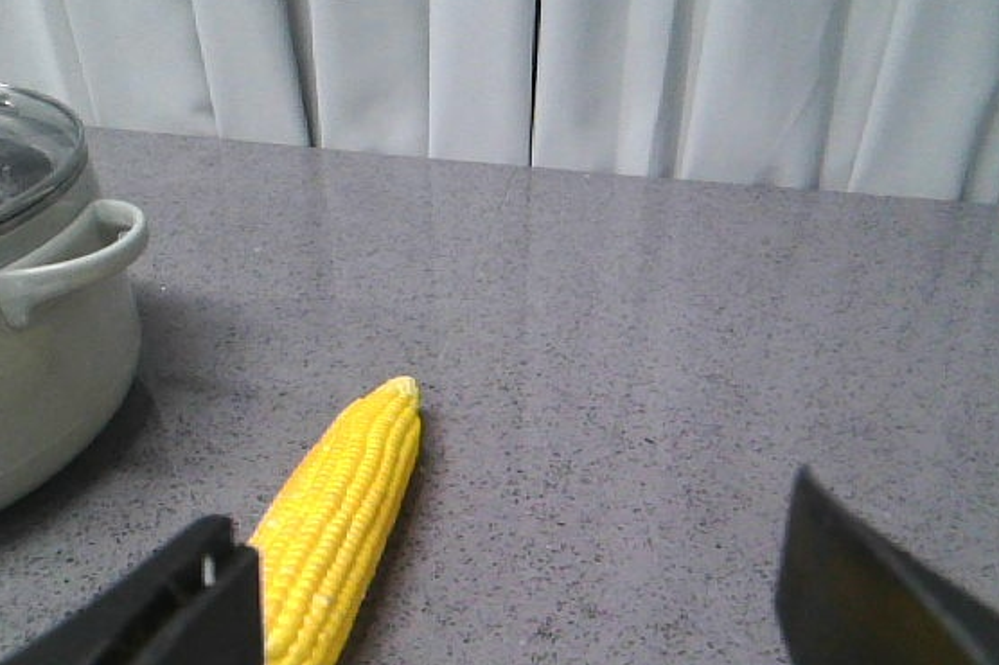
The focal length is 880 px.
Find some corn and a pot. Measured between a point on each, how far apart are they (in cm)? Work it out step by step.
Corn: at (320, 534), depth ≈ 33.5 cm
Pot: at (33, 324), depth ≈ 36.0 cm
Offset in the image plane ≈ 14.5 cm
Depth offset = 36.0 - 33.5 = 2.5 cm
Total distance = sqrt(offset in the image plane^2 + depth offset^2) = sqrt(14.5^2 + 2.5^2) = 14.7 cm
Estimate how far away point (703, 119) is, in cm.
72.5
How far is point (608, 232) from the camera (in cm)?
66.4
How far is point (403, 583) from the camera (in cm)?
37.4
